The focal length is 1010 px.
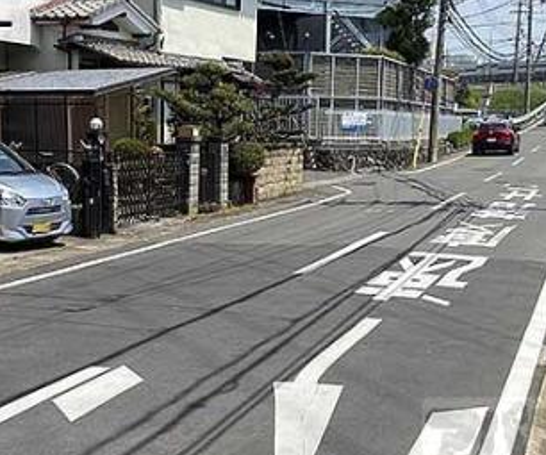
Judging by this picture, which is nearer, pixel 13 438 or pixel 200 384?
pixel 13 438

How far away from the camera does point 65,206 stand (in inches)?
622

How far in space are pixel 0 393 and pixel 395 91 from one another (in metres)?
37.3

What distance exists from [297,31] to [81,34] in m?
31.5

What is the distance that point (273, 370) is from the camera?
26.4 feet

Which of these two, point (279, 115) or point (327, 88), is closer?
point (279, 115)

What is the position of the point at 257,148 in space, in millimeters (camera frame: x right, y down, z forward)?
(-356, -1817, 23416)

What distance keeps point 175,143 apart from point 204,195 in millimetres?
1378

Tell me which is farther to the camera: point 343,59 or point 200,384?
point 343,59

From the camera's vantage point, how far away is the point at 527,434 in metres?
6.75

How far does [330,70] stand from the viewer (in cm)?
3954

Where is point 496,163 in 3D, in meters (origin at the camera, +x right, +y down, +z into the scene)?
(9.09, -2.62, 41.49)

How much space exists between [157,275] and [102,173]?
197 inches

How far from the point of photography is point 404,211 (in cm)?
2227

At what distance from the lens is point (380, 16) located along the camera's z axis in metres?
50.1

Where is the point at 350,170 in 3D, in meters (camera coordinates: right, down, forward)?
(2.87, -2.12, 37.67)

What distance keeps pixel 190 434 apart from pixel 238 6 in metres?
29.9

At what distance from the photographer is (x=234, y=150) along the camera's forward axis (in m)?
23.1

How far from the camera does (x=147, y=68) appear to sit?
73.5 ft

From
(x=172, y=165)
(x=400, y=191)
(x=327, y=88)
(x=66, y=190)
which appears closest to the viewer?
(x=66, y=190)

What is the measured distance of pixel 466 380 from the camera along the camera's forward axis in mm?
7979

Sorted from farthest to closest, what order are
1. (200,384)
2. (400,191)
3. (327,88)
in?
(327,88), (400,191), (200,384)

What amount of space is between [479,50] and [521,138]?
731 centimetres
